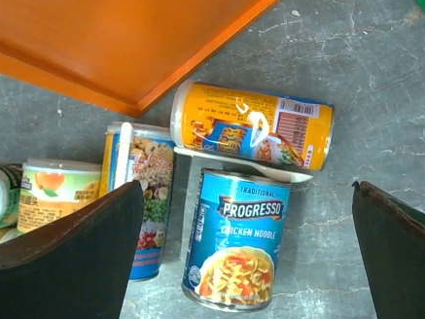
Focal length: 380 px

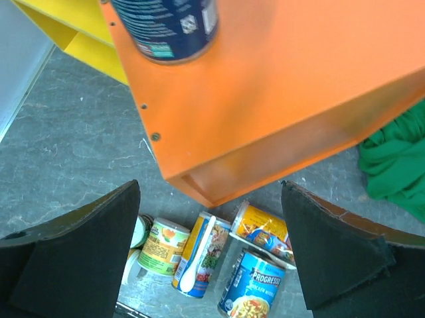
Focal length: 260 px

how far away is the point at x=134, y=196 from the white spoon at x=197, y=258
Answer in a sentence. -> As the crow flies, the white spoon at x=197, y=258 to the point at x=134, y=196 is 34.6 centimetres.
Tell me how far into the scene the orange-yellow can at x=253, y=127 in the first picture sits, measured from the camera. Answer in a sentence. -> The depth at the orange-yellow can at x=253, y=127 in the first picture is 33.4 centimetres.
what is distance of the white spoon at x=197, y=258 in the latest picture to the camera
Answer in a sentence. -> The camera's distance to the white spoon at x=197, y=258 in the latest picture comes out to 45.1 centimetres.
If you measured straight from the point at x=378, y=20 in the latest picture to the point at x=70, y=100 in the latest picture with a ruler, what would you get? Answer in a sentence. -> The direct distance between the point at x=378, y=20 in the latest picture and the point at x=70, y=100 in the latest picture works out to 65.5 centimetres.
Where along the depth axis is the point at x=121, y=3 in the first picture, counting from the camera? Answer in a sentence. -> Seen from the camera, the point at x=121, y=3 in the first picture lies at a depth of 24.0 centimetres.
